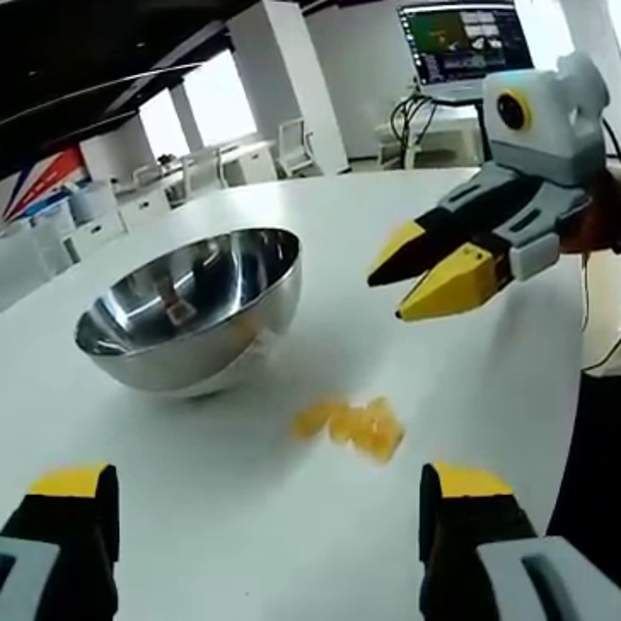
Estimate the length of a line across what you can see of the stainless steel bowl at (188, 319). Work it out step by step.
Real size ≈ 14.7 cm
Opposite edges: (102, 368), (300, 268)
Size in the image = √((300 - 102)² + (368 - 268)²) = 222 px
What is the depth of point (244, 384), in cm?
29.1
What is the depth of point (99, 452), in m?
0.259
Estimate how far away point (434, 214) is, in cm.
21.2
